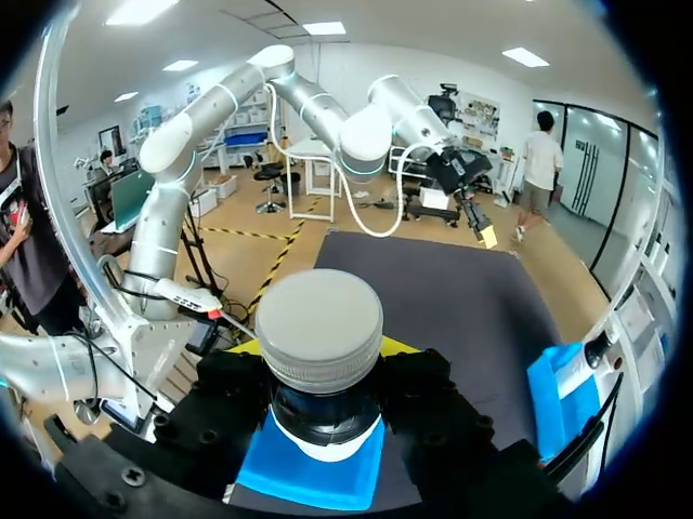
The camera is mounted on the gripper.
How far would I have to move to get from point x=344, y=384 to the cap at pixel x=319, y=330 in a straight line? Answer in cm. Return JSON. -> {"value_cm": 2.3}
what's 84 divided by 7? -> 12
Looking at this photo, would you say point x=313, y=261 is nearer to the camera than the cap at pixel x=319, y=330? Return JSON. -> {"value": false}
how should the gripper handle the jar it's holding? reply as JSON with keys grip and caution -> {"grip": "hold around the body, below the lid", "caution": "keep it upright and don't squeeze too hard"}
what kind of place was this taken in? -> a robotics lab or workshop
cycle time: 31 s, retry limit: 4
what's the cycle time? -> 31 s
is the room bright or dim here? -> bright, with ceiling lights on
